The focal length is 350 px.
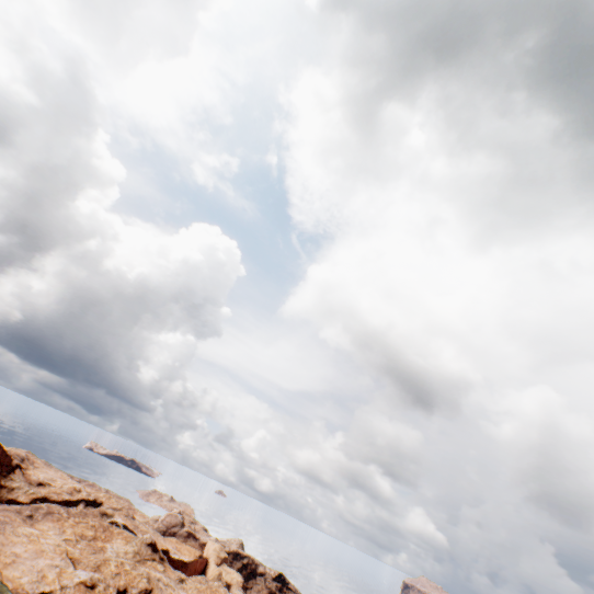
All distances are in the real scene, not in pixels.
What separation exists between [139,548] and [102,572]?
18301 millimetres

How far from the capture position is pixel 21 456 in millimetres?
71094

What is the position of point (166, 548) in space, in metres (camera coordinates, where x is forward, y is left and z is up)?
(67.65, 25.34, -48.08)

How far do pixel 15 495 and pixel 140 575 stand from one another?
108ft

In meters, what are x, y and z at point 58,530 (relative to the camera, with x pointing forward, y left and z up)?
(49.21, 33.64, -32.75)

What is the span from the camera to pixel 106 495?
77.5 m

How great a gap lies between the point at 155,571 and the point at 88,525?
13802mm

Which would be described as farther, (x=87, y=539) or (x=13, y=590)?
(x=87, y=539)

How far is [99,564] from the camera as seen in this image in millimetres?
41129

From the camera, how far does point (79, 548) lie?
4806 centimetres

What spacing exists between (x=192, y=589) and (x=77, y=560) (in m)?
16.2

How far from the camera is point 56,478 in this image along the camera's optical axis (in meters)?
75.6

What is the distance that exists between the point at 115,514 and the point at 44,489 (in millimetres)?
15473

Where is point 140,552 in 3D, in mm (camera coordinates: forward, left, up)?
(55419, 24745, -40127)

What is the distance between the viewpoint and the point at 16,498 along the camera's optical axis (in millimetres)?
58693

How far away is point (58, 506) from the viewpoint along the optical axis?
180 feet

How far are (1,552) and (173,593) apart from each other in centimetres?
2119

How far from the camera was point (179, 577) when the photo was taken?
53.4 meters

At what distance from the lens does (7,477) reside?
61.4 m
